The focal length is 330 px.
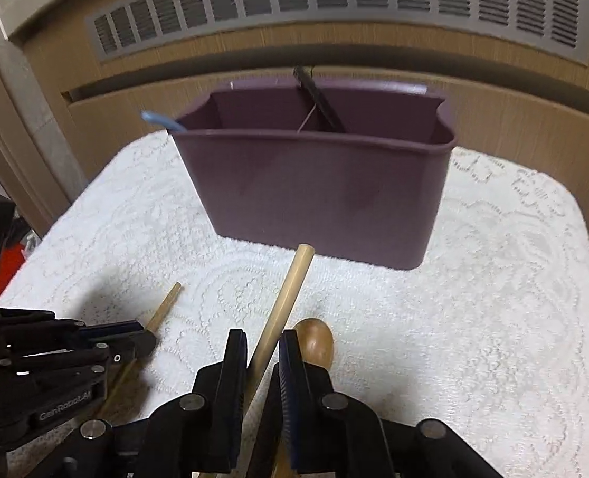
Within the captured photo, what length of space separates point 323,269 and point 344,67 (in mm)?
206

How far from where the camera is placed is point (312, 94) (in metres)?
0.216

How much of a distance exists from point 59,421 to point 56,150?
0.584 m

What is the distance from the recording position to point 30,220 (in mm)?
532

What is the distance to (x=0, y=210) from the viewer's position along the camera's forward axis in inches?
3.13

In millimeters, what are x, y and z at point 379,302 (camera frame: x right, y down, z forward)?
(57, 42, 210)

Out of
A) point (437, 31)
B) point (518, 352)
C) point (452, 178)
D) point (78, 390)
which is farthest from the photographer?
point (452, 178)

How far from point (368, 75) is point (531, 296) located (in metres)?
0.245

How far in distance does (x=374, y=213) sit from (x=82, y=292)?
0.828 feet

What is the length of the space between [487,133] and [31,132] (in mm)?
685

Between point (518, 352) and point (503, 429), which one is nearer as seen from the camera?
point (503, 429)

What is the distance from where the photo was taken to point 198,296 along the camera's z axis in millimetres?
230

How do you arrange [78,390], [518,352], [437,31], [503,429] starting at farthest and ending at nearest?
[437,31] → [518,352] → [503,429] → [78,390]

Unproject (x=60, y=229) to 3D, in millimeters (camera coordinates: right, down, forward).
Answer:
(-278, -15, 317)

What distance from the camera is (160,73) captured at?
0.359 metres

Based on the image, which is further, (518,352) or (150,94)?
(150,94)

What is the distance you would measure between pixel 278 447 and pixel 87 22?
1.695 feet

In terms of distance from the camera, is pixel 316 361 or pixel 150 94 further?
pixel 150 94

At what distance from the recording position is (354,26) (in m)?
0.251

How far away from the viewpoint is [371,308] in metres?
0.208

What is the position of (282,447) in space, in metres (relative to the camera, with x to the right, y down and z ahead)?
(-0.004, 0.113, 0.150)

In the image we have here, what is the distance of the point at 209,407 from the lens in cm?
7.4

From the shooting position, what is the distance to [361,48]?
27.1 cm
